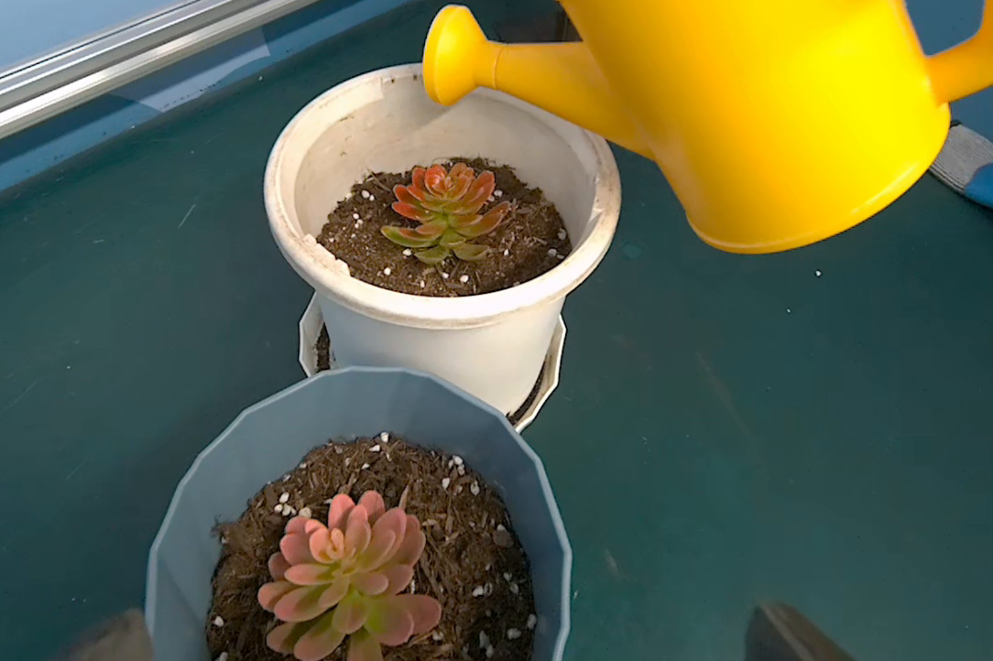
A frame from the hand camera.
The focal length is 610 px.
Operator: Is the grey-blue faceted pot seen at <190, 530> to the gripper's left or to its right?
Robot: left
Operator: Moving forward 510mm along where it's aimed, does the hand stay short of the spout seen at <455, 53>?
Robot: no
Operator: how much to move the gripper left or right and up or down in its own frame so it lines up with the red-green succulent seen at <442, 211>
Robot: left: 0.4cm, down: 3.0cm
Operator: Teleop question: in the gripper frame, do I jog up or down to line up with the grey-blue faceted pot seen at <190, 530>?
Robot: down
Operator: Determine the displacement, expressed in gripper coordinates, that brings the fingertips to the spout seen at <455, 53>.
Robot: right: 0.2cm, up: 4.3cm, forward: 21.4cm
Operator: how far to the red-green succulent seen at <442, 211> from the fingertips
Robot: approximately 22.6cm
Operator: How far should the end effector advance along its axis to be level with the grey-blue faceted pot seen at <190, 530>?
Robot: approximately 9.1cm
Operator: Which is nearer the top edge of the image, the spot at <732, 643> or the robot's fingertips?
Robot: the robot's fingertips
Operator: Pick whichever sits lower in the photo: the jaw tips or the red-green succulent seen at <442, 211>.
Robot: the jaw tips
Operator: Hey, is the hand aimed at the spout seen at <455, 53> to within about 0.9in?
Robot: no
